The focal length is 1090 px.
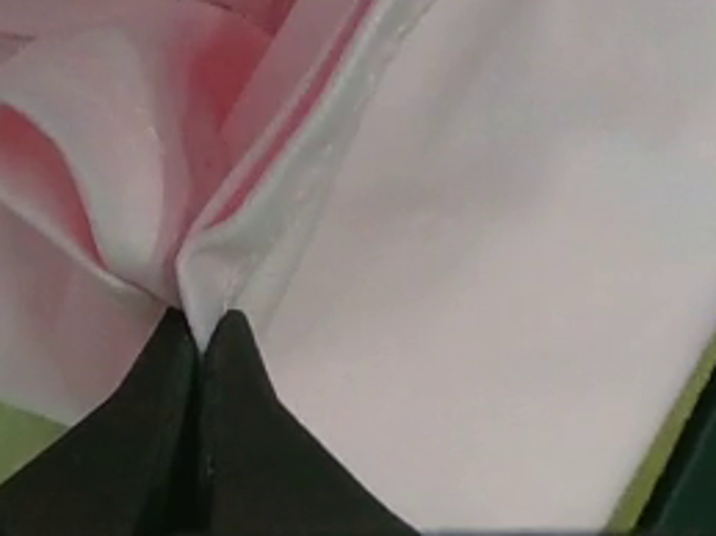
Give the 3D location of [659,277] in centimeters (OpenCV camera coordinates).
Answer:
(7.2, 0.2, 26.9)

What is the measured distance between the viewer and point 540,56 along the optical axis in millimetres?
238

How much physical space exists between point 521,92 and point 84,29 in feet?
0.334

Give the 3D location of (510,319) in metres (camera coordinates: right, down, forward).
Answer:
(0.033, 0.011, 0.247)

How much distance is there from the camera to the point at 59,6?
0.602 feet

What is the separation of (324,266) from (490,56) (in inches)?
2.24

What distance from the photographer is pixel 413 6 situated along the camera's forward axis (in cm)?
18.4

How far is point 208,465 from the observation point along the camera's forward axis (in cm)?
9.1

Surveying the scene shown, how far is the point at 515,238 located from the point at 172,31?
9.6 cm

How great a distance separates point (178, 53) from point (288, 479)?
10.6cm

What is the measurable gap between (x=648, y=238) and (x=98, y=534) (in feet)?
0.686

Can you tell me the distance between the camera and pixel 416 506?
0.252m

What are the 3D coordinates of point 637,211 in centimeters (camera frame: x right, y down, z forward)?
(6.4, -1.4, 25.9)

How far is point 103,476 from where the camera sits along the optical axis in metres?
0.087

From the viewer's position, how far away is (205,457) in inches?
3.67

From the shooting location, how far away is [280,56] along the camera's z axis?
0.585 ft

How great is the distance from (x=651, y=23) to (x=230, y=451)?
0.189 metres

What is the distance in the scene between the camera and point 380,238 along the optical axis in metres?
0.228
